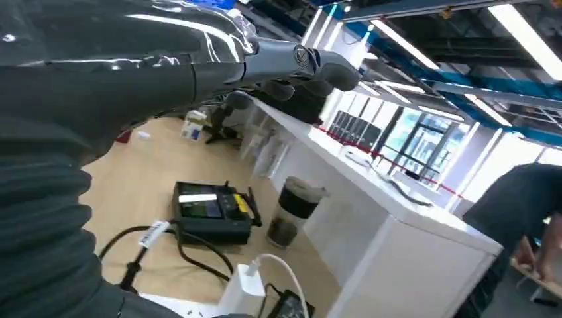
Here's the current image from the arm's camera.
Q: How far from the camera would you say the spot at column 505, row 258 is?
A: About 1.508 m.
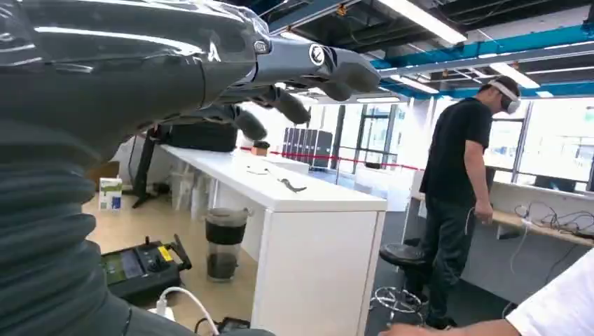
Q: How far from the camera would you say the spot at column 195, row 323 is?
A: About 0.484 m.
